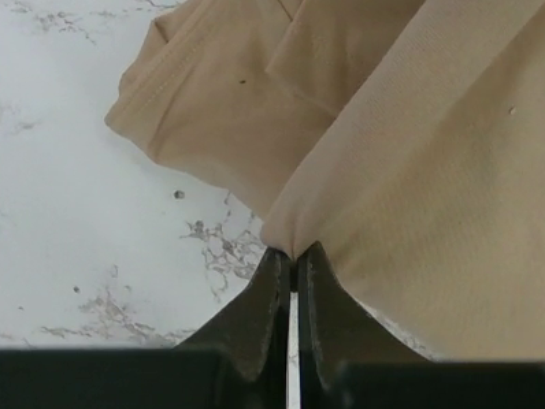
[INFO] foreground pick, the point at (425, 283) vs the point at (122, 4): The point at (425, 283).
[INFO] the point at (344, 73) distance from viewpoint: 22 cm.
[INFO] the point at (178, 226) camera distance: 27 cm.
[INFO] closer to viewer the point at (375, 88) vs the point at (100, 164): The point at (375, 88).
